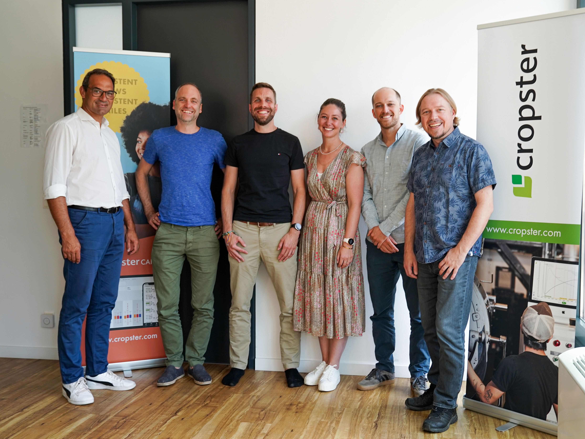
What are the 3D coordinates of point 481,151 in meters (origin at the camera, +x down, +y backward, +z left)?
(-0.34, -2.19, -0.94)

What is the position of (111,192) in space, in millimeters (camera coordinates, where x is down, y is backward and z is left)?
(-162, -2731, 1091)

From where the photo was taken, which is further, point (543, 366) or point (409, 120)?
point (409, 120)

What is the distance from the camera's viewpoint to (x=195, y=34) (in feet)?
10.9

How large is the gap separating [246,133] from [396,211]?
43.8 inches

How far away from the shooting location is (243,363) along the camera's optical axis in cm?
300

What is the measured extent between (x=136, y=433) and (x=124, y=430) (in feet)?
0.22

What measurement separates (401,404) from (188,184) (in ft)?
6.18

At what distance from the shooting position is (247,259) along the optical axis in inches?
116

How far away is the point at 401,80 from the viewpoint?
2995mm

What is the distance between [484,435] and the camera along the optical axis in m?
2.21

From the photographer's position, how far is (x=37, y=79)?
3.37 meters

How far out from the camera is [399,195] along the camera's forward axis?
8.80ft

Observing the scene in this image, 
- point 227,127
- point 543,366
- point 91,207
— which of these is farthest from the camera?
point 227,127

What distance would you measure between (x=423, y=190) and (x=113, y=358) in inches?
93.6

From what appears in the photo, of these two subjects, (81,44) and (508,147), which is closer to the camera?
(508,147)

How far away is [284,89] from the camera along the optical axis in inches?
124

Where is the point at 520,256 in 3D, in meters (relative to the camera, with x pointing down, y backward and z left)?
(0.19, -2.27, -1.18)

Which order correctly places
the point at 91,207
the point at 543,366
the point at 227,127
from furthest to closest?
the point at 227,127, the point at 91,207, the point at 543,366

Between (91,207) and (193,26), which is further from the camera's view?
(193,26)

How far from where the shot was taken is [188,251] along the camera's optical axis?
297 centimetres

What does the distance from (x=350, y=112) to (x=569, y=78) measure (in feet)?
4.36

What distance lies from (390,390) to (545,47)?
2129mm
